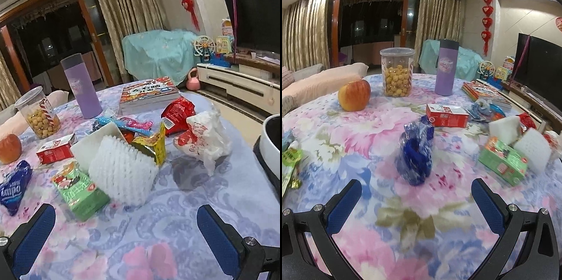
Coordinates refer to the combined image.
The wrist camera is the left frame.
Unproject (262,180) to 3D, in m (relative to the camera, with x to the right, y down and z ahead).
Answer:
(0.148, 0.044, 0.159)

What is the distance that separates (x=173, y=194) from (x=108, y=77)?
9.158ft

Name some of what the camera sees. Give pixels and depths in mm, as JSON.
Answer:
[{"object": "wrapper", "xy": [14, 187], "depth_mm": 234}, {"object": "green carton", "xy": [81, 193], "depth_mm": 192}]

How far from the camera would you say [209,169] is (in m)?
0.190

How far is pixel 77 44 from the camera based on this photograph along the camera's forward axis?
3.023 meters

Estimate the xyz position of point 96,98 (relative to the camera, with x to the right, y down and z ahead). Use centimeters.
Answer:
(-12.8, -12.5, 48.6)

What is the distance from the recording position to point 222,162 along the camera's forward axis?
0.207m

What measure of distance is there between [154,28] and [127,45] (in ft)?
2.148

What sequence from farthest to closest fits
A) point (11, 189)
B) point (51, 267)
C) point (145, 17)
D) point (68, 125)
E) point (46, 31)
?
point (46, 31) > point (145, 17) > point (68, 125) > point (11, 189) > point (51, 267)

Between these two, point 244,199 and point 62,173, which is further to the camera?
point 62,173

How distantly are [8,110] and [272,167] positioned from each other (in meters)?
2.732

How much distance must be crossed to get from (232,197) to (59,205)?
0.233m

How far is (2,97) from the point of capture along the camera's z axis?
197.6 centimetres

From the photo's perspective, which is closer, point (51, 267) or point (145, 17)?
point (51, 267)

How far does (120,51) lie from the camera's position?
2347mm

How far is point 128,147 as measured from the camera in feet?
0.614

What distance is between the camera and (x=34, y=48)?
2687 mm

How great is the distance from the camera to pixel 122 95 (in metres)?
0.492
